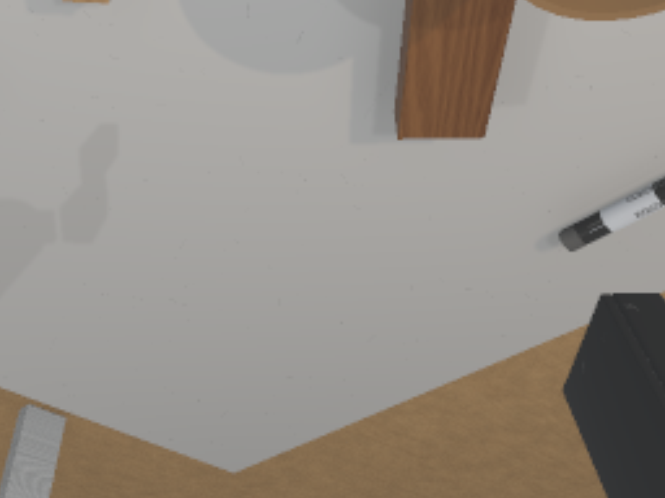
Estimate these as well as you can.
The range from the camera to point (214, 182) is 44.6 centimetres.
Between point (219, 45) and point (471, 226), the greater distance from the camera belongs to point (471, 226).
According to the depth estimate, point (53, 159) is 42.5 centimetres from the camera.
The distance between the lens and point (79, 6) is 34.3 centimetres.
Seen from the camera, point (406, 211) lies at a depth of 47.2 centimetres.
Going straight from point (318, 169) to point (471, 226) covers 10.8 centimetres.
